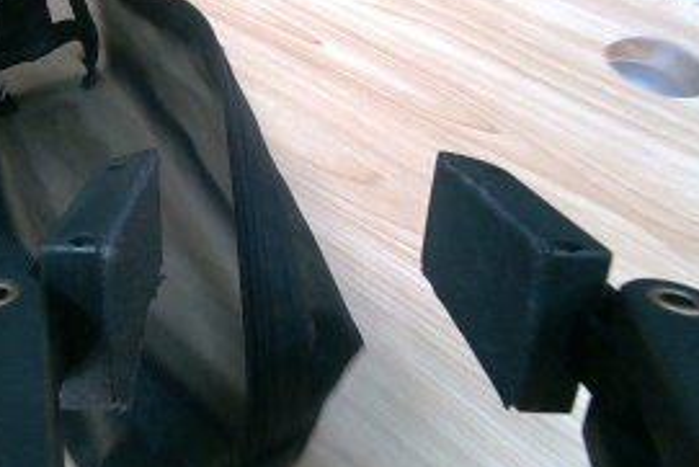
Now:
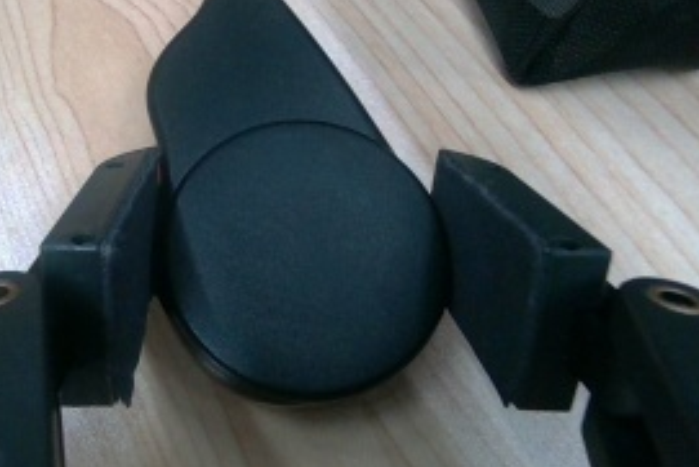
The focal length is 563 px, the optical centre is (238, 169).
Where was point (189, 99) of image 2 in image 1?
out of view
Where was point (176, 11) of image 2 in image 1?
out of view
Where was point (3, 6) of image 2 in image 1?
out of view
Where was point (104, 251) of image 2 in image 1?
on the gripper
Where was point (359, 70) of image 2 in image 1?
out of view
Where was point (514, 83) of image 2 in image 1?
out of view
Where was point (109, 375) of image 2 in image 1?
on the gripper
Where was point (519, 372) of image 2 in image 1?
on the gripper
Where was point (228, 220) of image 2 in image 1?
out of view
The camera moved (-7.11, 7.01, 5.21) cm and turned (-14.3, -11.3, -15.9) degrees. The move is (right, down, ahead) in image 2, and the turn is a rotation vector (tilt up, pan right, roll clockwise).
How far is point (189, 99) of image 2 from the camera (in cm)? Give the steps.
Same point in image 1: out of view, so can't triangulate
Estimated depth ≈ 10.2 cm
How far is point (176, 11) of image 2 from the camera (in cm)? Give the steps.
Same point in image 1: out of view, so can't triangulate
Estimated depth ≈ 13.5 cm
